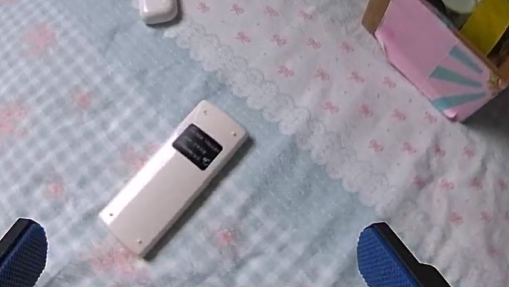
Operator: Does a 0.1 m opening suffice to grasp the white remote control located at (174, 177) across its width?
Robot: Yep.
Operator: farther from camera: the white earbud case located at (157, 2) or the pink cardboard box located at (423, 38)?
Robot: white earbud case
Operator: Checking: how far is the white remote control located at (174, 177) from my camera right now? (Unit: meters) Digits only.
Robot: 0.334
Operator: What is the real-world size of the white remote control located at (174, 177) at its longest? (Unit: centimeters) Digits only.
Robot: 15.6
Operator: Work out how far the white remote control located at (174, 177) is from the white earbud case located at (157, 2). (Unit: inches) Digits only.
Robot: 8.0
